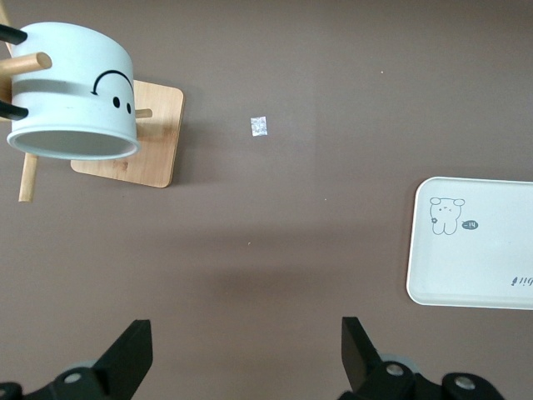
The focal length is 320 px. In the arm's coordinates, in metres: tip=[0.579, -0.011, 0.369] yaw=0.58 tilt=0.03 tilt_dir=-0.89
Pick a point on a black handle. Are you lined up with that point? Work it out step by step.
Black handle: pixel (21, 37)
Spot straight below the gripper: (262, 214)
Gap right in the image ≈ -0.164 m
Gap up in the image ≈ 0.175 m
Image right, in the arm's axes = (cos(yaw), sin(yaw)) = (cos(0.58), sin(0.58)) = (0.836, 0.548)
Image up, in the arm's axes = (-sin(yaw), cos(yaw)) = (-0.548, 0.836)
Move = gap right · image right + gap up · image up = -0.164 · (0.836, 0.548) + 0.175 · (-0.548, 0.836) = (-0.233, 0.056) m
Goal = tip + move = (0.579, -0.011) + (-0.233, 0.056) = (0.346, 0.045) m
Distance to move = √((-0.233)² + 0.056²) = 0.240 m
Lined up (within 0.02 m)? 0.240 ≥ 0.02, so no
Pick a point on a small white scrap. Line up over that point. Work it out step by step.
Small white scrap: pixel (258, 122)
Spot straight below the gripper: (262, 214)
Gap right in the image ≈ -0.004 m
Gap up in the image ≈ 0.149 m
Image right, in the arm's axes = (cos(yaw), sin(yaw)) = (cos(0.58), sin(0.58)) = (0.836, 0.548)
Image up, in the arm's axes = (-sin(yaw), cos(yaw)) = (-0.548, 0.836)
Move = gap right · image right + gap up · image up = -0.004 · (0.836, 0.548) + 0.149 · (-0.548, 0.836) = (-0.085, 0.122) m
Goal = tip + move = (0.579, -0.011) + (-0.085, 0.122) = (0.494, 0.111) m
Distance to move = √((-0.085)² + 0.122²) = 0.149 m
Lined up to begin with (within 0.02 m)? 0.149 ≥ 0.02, so no
